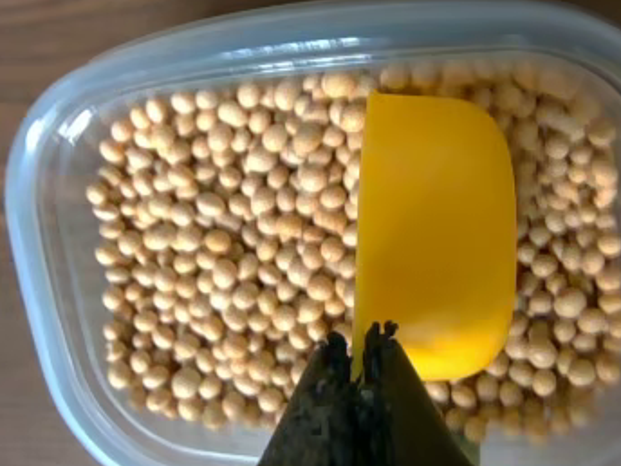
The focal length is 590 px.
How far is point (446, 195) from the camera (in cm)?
11.9
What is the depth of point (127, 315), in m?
0.164
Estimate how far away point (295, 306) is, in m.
0.153
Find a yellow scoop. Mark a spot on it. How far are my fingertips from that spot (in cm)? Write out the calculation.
Where the fingertips would meet: pixel (338, 394), depth ≈ 9.5 cm
Yellow scoop: pixel (439, 212), depth ≈ 11.8 cm
Forward = object depth − fingertip depth = 11.8 − 9.5 = 2.3 cm
Right of the fingertips ≈ 2.0 cm
Down from the fingertips ≈ -2.8 cm
Distance = √(forward² + right² + down²) = √(2.3² + 2.0² + (-2.8)²) = 4.1 cm
